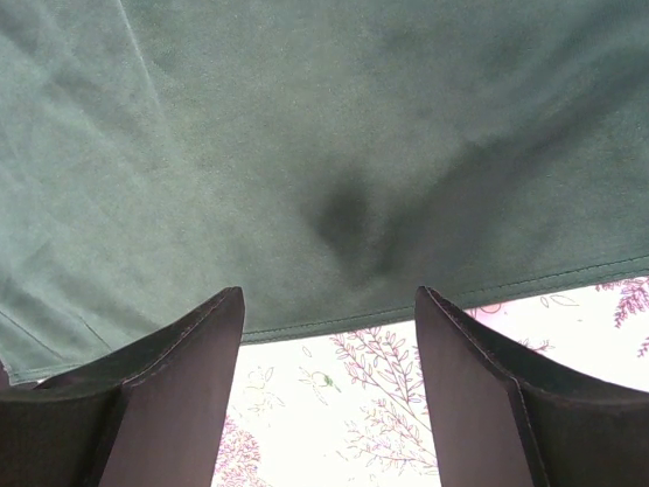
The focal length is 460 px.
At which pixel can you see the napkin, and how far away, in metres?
(308, 129), 0.179 metres

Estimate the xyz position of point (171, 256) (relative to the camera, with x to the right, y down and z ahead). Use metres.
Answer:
(-0.076, 0.006, 0.228)

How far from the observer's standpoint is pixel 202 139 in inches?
7.86

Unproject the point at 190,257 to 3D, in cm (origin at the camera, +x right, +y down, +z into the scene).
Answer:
(-6.4, 0.7, 22.2)

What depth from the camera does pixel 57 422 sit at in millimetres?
51

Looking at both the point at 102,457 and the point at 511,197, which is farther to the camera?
the point at 511,197

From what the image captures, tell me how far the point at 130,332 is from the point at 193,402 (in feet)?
0.567

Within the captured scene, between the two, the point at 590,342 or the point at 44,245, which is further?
the point at 44,245

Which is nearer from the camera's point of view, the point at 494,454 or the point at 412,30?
the point at 494,454

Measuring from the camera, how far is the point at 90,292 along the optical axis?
0.254 metres

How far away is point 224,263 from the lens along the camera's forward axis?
21.5 centimetres

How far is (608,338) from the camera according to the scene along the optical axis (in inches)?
6.20

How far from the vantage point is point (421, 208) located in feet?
0.558

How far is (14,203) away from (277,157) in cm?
16.5

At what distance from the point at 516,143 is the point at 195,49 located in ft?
0.430

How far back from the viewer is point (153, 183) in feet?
0.716

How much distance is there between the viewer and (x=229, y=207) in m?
0.204

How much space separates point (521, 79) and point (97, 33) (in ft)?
0.594
